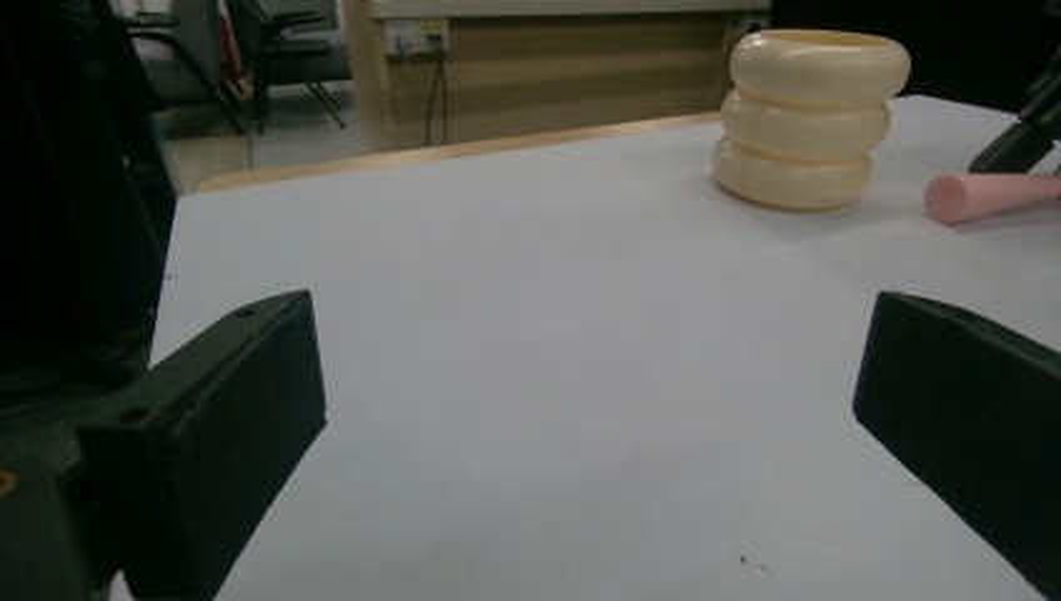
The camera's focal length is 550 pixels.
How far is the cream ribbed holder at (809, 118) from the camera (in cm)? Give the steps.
Real size: about 9.9 cm
Edge pixels: (724, 104), (887, 131)
Apparent size = sqrt((887 - 724)^2 + (131 - 104)^2) = 165 px
Depth = focal length * real size / apparent size = 550 * 9.9 / 165 = 33.0 cm
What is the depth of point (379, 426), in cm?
19.1
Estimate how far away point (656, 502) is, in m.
0.17
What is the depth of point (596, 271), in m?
0.29
